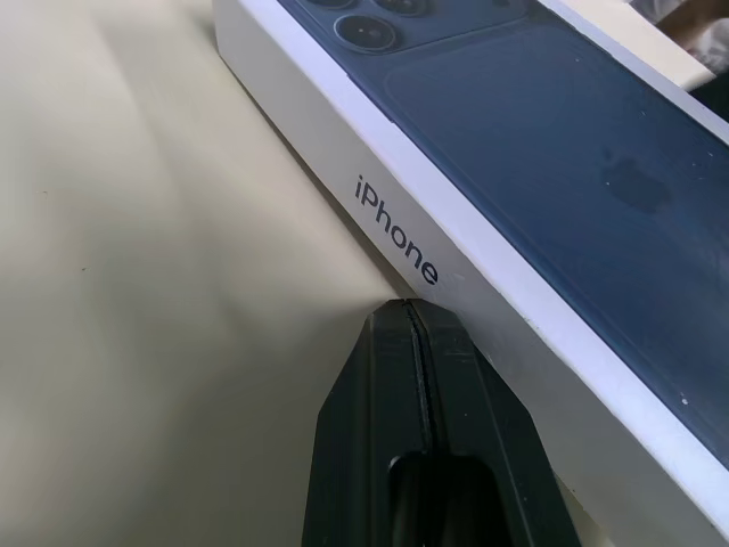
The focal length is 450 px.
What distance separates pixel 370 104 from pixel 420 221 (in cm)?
2.9

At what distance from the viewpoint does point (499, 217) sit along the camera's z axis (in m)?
0.083

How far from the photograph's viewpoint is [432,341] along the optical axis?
0.071m

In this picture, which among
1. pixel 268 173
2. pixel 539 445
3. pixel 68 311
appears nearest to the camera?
pixel 539 445

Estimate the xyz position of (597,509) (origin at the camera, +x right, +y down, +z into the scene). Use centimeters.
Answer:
(4.1, 4.2, 7.8)

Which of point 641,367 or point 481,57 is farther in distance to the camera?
point 481,57

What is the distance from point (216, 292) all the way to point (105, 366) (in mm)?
26

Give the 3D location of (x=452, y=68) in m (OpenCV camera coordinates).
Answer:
(0.021, -0.050, 0.108)

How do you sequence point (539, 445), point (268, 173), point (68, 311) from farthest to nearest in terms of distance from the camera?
point (268, 173) → point (68, 311) → point (539, 445)

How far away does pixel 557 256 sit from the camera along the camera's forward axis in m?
0.081

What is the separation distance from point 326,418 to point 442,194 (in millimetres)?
45

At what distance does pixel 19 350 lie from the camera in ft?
0.268

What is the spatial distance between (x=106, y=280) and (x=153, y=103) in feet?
0.192

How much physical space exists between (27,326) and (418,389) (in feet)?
0.246

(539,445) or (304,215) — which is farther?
(304,215)

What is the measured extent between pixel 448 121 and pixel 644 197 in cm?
4.6

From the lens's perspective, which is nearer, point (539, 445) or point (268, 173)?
point (539, 445)

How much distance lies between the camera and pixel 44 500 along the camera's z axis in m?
0.072

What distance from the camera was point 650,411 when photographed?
68 millimetres

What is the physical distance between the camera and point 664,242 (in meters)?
0.091

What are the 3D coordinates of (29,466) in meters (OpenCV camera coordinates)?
(-0.055, 0.032, 0.073)

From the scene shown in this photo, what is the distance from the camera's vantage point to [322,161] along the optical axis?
0.103 metres

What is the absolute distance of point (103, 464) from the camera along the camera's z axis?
7.6cm
